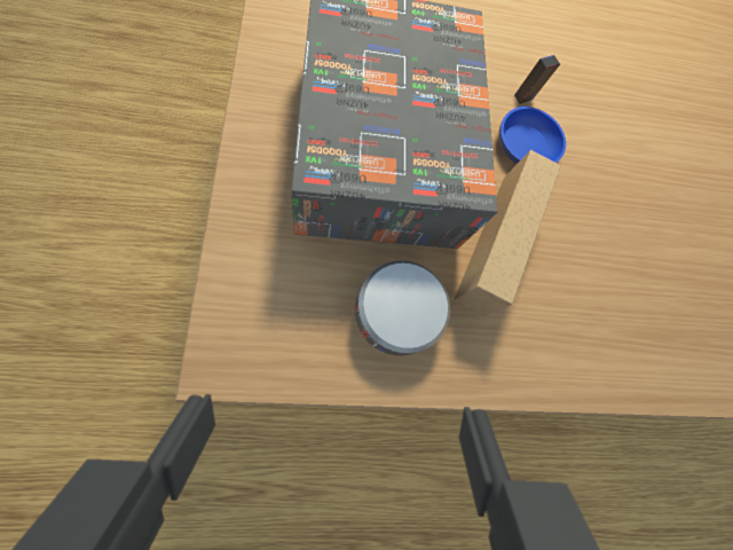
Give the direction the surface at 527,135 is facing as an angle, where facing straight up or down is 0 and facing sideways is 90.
0°.

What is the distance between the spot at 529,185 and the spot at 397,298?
17.3 centimetres.

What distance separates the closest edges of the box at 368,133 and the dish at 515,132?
5.0 centimetres.

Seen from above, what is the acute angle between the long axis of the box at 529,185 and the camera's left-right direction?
64°.

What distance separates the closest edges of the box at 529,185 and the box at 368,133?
1.6 centimetres.

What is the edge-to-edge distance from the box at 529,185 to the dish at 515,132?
1.7 centimetres.

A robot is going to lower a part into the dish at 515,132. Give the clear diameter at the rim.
7.4 centimetres.

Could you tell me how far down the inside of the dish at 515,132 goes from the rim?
1.6 centimetres.

